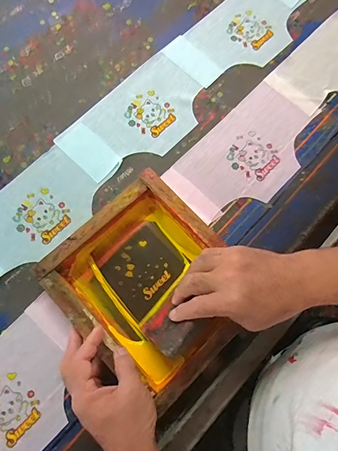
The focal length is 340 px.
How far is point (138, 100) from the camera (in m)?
0.567
